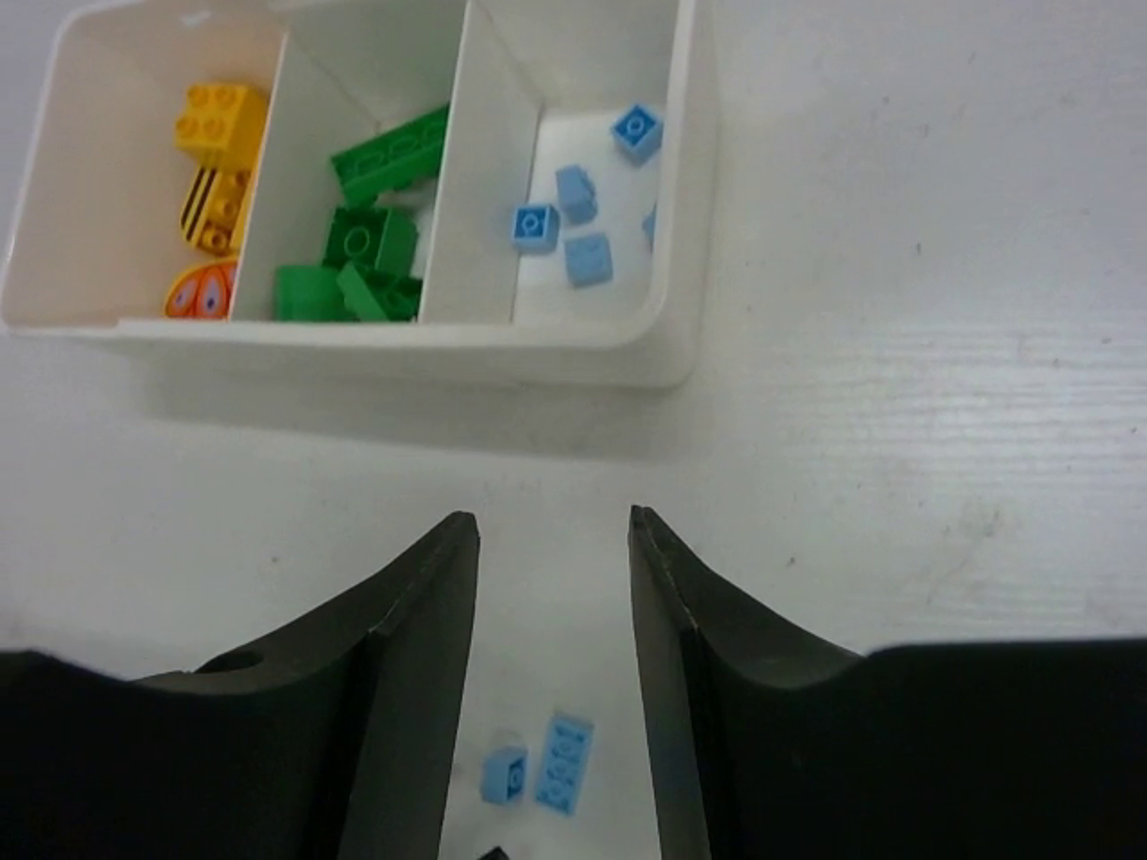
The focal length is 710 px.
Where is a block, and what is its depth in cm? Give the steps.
Location: (570, 735)
Edge pixels: (554, 808), (574, 717)
Apparent size = √((574 − 554)² + (808 − 717)²) = 93 px
Actual size ≈ 3.3 cm
Distance from the camera = focal length × actual size / apparent size = 710 × 3.3 / 93 = 25.2 cm
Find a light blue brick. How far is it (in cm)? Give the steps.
Location: (586, 255)
Edge pixels: (584, 237), (592, 284)
Apparent size = √((592 − 584)² + (284 − 237)²) = 48 px
Actual size ≈ 1.9 cm
Distance from the camera = focal length × actual size / apparent size = 710 × 1.9 / 48 = 28.1 cm
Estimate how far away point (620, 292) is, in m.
0.279
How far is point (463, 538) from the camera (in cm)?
13.0
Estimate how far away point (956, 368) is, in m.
0.235
